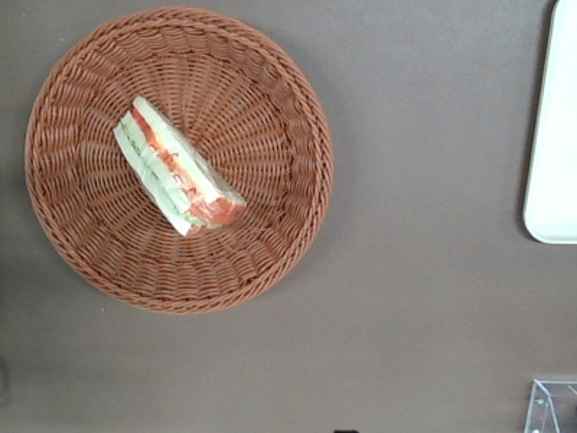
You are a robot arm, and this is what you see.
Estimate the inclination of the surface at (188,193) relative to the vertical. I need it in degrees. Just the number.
56

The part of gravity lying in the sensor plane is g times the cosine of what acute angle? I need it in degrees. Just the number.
76

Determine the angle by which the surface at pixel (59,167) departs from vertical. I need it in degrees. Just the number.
39

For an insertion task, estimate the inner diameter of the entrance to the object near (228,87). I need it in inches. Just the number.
10.6

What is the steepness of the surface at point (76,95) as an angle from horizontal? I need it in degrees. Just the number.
60

